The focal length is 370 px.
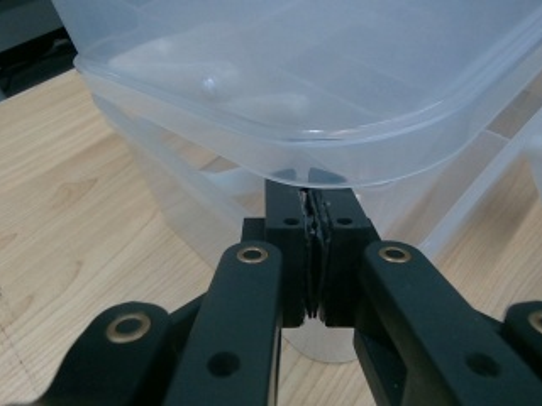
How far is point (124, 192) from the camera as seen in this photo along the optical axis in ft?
0.920

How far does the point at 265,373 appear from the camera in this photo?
50 millimetres

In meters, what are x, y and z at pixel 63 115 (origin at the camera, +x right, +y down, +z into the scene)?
(-0.198, -0.083, 0.352)

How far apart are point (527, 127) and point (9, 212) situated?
33.1 centimetres

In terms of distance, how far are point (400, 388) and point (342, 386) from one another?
0.129 metres

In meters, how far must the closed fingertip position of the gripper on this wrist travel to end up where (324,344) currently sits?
0.102

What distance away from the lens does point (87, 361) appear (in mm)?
54

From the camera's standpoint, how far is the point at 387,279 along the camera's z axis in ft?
0.227

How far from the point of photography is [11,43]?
1374 mm

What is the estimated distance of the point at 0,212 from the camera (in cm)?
27.5

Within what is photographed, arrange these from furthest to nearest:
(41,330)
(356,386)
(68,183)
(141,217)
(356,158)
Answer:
(68,183)
(141,217)
(41,330)
(356,386)
(356,158)

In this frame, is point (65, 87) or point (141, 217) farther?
point (65, 87)

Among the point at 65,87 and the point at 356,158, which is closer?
the point at 356,158

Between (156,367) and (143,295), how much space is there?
0.590 ft

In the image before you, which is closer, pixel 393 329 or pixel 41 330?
pixel 393 329

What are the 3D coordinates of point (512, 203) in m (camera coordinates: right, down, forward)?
(0.165, 0.001, 0.248)

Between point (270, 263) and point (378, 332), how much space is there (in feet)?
0.088

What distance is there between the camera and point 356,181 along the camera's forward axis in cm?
10.1

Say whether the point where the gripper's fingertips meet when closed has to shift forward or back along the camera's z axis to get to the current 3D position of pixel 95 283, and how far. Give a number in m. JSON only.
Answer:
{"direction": "forward", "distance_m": 0.119}

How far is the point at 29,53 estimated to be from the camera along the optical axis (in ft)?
5.808

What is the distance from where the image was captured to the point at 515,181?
26.0cm

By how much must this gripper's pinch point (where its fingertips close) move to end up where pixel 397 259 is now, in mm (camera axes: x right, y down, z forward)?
(15, 10, -35)

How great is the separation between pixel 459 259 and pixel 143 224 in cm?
20.9

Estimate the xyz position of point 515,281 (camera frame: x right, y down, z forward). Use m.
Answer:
(0.143, 0.046, 0.211)

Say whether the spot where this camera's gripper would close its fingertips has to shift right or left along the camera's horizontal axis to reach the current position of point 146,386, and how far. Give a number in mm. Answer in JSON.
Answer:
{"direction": "left", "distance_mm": 29}

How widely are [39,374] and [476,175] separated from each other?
30.6 cm

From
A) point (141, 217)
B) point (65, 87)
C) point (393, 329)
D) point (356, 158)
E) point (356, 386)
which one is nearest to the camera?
point (393, 329)
